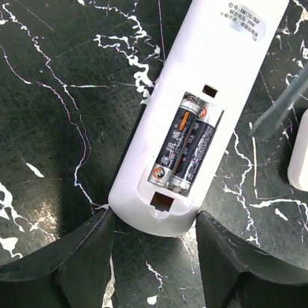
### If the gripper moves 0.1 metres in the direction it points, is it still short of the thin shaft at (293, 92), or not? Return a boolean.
False

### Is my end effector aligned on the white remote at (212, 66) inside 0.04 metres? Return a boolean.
False

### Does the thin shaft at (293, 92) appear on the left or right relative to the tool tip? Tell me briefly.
My answer: right.

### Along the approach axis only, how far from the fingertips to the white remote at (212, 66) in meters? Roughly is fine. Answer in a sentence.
I'd say 0.04 metres.

